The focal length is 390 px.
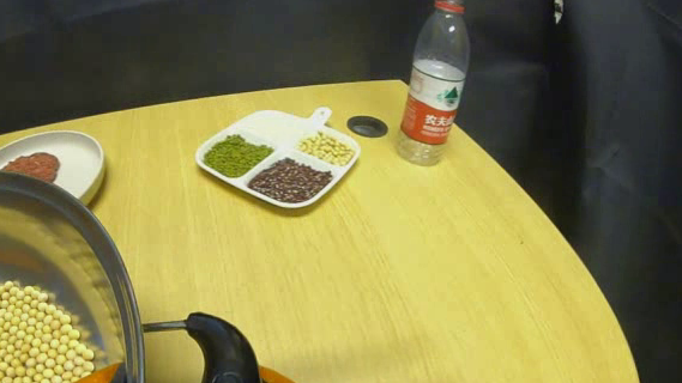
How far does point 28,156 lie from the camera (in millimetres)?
365

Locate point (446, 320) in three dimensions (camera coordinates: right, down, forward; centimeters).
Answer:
(9.7, 11.5, 30.1)

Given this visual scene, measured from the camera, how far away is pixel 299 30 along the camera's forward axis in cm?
57.2

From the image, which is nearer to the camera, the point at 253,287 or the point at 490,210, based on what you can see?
the point at 253,287

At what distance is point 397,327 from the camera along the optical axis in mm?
292

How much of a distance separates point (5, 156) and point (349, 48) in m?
0.57

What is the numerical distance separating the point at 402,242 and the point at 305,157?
15.2 cm

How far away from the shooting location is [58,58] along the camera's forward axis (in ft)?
1.44

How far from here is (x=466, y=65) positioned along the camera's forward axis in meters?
0.39

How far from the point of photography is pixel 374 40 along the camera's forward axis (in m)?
0.63

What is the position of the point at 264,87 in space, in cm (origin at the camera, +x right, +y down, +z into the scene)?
(-11.8, -19.6, 61.8)

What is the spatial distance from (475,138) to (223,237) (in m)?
0.64

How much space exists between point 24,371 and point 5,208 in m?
0.11

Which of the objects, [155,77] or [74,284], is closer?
[74,284]

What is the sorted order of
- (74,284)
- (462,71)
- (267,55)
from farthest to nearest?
(267,55), (462,71), (74,284)

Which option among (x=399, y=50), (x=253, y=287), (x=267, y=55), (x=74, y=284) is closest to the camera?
(x=74, y=284)

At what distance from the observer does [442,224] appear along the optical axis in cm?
39.3

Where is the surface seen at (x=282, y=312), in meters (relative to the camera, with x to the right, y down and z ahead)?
(-0.041, 0.108, 0.290)

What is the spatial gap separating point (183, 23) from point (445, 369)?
580 mm

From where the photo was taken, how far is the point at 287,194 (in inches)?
15.03

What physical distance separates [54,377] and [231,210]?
0.865 feet

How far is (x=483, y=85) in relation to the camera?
724mm
